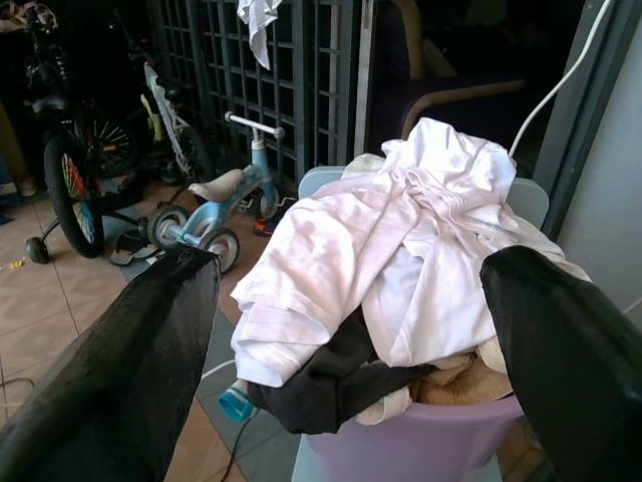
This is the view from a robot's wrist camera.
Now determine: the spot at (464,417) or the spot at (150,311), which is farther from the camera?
spot at (464,417)
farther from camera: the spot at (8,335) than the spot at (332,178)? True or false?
true
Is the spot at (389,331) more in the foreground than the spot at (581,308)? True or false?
false
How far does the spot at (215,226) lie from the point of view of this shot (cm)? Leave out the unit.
140.0
